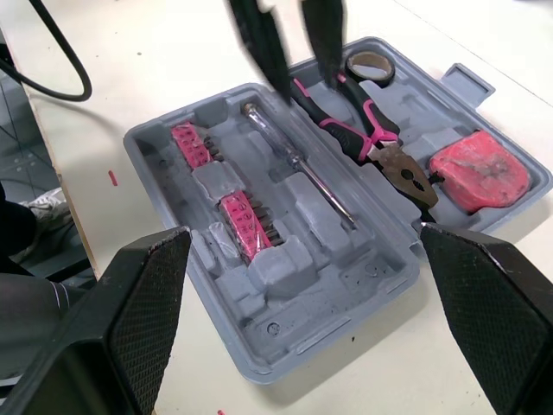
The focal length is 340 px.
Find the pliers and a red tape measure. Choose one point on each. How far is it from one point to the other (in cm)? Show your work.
Pliers: at (371, 143), depth ≈ 25.3 cm
Red tape measure: at (479, 177), depth ≈ 22.9 cm
Gap across the image ≈ 7.3 cm
Depth gap = 25.3 - 22.9 = 2.4 cm
Total distance = sqrt(gap across the image^2 + depth gap^2) = sqrt(7.3^2 + 2.4^2) = 7.7 cm
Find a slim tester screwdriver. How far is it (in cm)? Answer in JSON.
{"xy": [277, 143], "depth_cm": 26.1}
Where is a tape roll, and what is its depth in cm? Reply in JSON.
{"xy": [370, 64], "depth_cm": 30.7}
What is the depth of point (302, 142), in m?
0.253
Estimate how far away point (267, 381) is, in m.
0.171
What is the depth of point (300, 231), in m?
0.222
